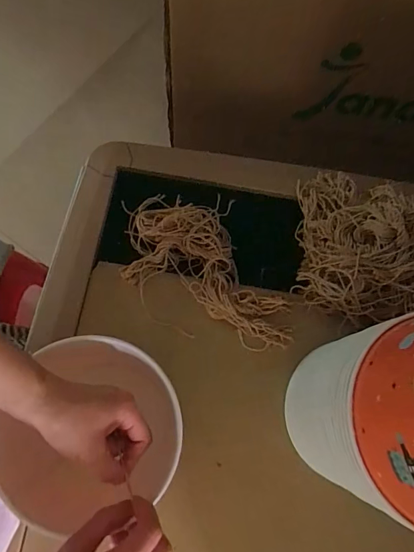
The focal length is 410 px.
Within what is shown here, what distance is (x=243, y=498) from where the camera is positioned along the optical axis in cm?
46.4

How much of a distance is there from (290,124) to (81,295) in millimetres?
469

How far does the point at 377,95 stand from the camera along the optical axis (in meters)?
0.65

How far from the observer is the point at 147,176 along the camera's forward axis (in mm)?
572

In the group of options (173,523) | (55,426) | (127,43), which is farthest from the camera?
(127,43)

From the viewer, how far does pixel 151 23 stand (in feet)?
4.42

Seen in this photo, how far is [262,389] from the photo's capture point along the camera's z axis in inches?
19.85

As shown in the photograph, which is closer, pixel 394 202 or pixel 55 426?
pixel 55 426

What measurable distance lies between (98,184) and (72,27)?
1.42m

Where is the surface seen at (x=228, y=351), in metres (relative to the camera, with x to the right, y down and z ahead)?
(0.026, 0.094, 0.512)

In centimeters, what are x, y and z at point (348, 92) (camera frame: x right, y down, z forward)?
(22.0, -28.6, 64.4)

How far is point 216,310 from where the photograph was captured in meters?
0.51

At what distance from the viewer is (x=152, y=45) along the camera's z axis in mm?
1383

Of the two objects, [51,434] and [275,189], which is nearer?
[51,434]

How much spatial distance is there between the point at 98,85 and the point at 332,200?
4.257 ft

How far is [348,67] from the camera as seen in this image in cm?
59.5

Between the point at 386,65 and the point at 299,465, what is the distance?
553 mm

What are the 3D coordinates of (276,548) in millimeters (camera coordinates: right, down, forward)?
(76, 300, 455)

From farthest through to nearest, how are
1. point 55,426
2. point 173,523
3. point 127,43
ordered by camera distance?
point 127,43
point 173,523
point 55,426

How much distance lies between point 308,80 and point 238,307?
371 mm

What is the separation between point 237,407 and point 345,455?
0.428ft

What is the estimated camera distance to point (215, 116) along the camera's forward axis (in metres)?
0.71
